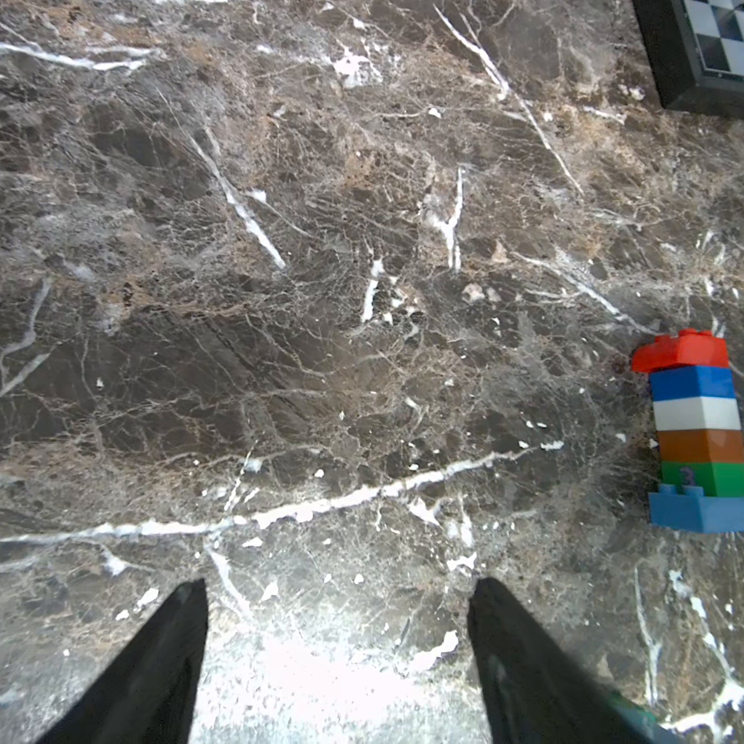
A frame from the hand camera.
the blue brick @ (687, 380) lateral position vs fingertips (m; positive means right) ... +0.233
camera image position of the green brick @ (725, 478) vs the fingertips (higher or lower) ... higher
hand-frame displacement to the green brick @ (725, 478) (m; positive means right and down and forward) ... +0.242, +0.089, +0.136
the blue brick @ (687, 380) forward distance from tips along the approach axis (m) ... 0.176
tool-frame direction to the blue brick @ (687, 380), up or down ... down
